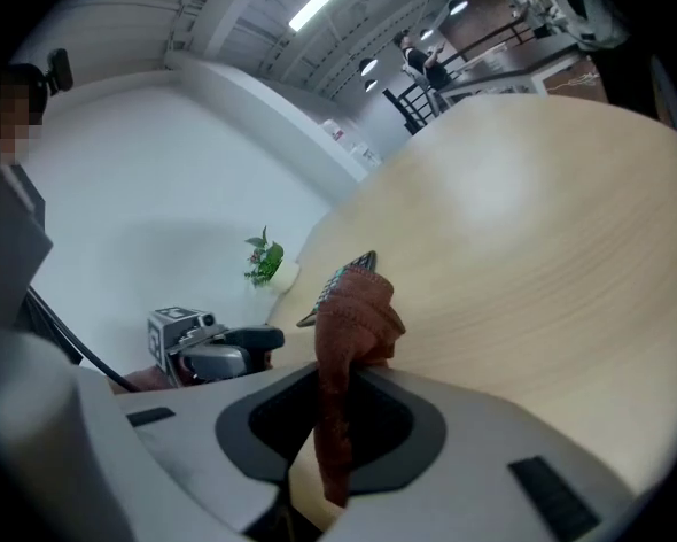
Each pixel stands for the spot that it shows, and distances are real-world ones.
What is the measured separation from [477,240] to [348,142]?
2097 mm

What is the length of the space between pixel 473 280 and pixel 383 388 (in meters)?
0.132

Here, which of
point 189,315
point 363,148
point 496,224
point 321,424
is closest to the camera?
point 321,424

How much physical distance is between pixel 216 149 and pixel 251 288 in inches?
34.92

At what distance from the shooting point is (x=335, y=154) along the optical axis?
4.061 feet

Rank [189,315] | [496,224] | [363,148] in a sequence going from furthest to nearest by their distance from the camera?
1. [363,148]
2. [189,315]
3. [496,224]

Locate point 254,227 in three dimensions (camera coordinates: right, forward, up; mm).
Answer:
(-394, 747, 202)

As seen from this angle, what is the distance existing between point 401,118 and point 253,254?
531.8cm

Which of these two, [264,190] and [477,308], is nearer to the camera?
[477,308]

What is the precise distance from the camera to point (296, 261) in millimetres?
786

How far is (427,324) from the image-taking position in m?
0.151

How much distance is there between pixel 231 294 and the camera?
0.560m

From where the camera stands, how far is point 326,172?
1.244 m

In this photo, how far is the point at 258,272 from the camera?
552 millimetres

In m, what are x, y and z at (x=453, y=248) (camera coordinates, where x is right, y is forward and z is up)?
(0.131, 0.174, 0.026)

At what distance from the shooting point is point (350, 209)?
610 mm

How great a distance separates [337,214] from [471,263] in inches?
24.79

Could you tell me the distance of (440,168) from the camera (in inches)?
11.67

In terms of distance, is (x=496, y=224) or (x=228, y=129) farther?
(x=228, y=129)

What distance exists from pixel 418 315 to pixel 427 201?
20.9cm

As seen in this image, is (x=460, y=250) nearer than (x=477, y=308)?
No

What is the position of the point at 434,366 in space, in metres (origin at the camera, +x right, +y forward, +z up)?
(0.079, 0.121, -0.079)

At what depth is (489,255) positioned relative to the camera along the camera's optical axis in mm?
132
